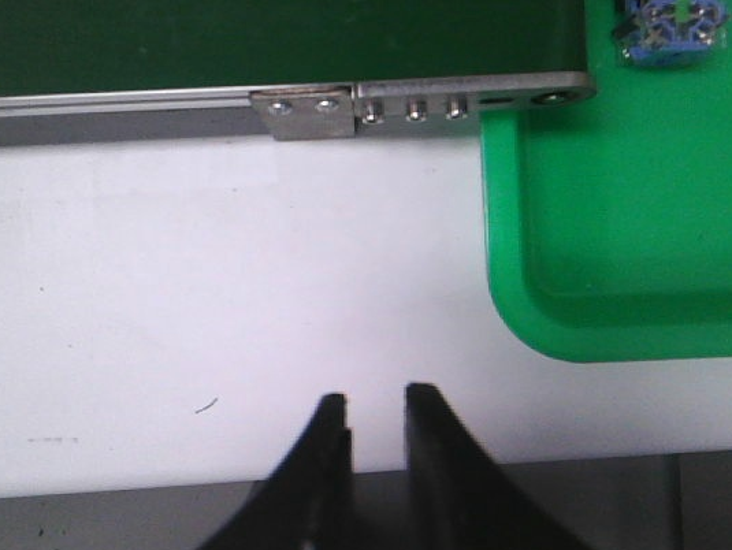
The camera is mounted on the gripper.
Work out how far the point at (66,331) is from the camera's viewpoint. I'd say 28.3 centimetres.
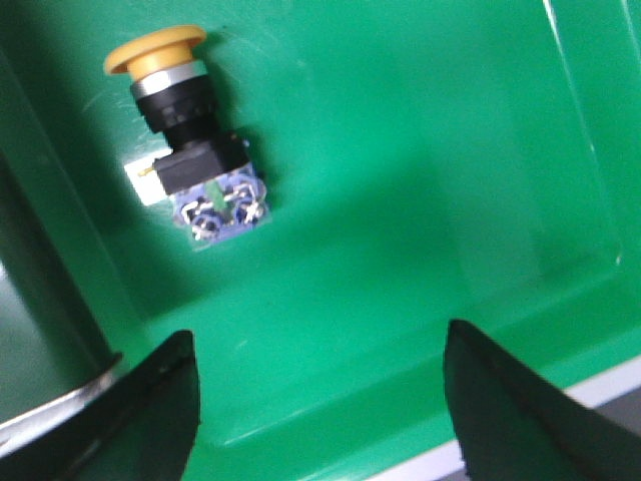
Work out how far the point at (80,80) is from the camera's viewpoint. I'd say 20.2 centimetres.
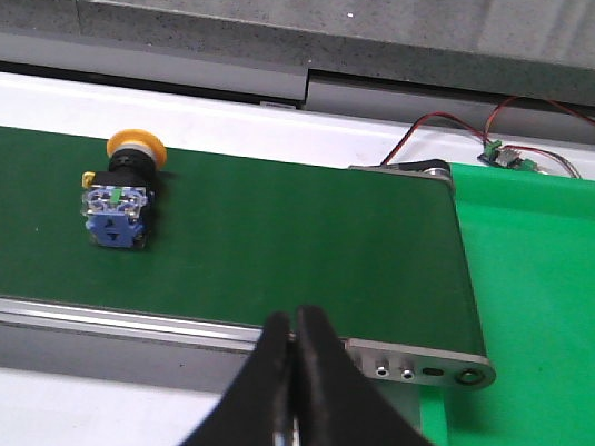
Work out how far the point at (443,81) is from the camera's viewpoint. I'd say 53.2 centimetres.
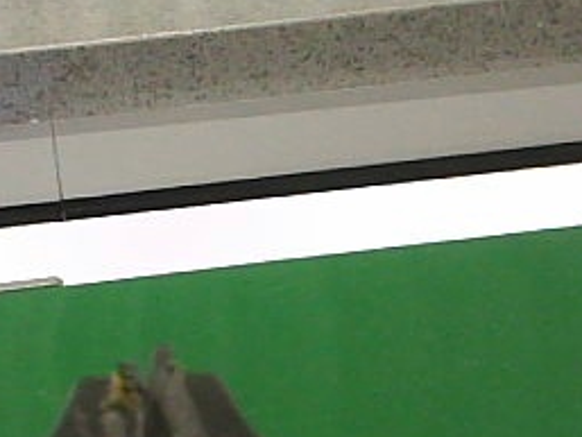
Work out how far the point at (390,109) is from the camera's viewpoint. I'd say 58.4 centimetres.
